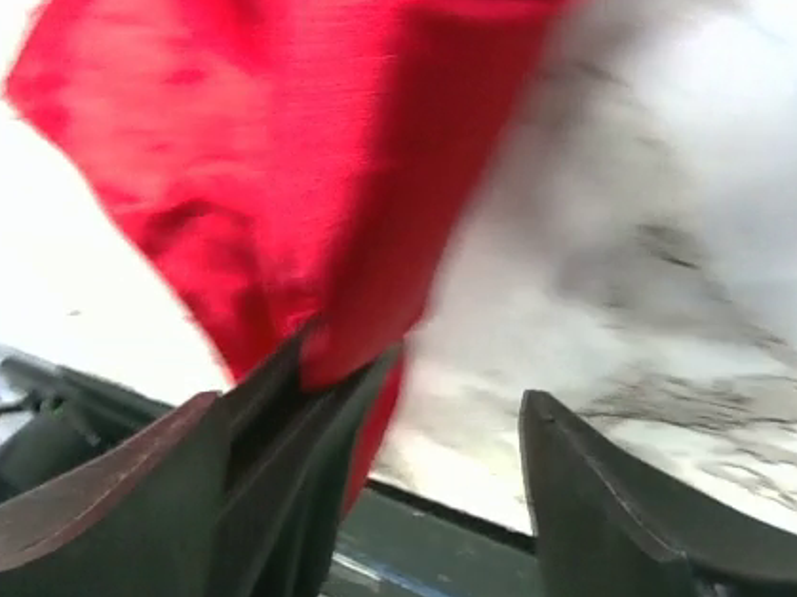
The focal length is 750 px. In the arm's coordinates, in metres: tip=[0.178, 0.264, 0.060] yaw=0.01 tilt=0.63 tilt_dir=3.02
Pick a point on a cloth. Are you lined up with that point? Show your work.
Cloth: pixel (234, 65)
Going straight down, the gripper lands at: (498, 272)
Error right in the picture: about -0.071 m
Error up in the picture: about 0.035 m
Picture right, in the arm's axes = (cos(yaw), sin(yaw)) = (cos(0.01), sin(0.01)) = (1.000, 0.010)
Picture up, in the arm's axes = (-sin(yaw), cos(yaw)) = (-0.010, 1.000)
Move = error right * picture right + error up * picture up = -0.071 * (1.000, 0.010) + 0.035 * (-0.010, 1.000) = (-0.071, 0.034) m
Target = tip + move = (0.178, 0.264) + (-0.071, 0.034) = (0.107, 0.298) m
Distance to move = sqrt((-0.071)^2 + 0.034^2) = 0.079 m
Lined up (within 0.02 m)? 0.079 >= 0.02, so no
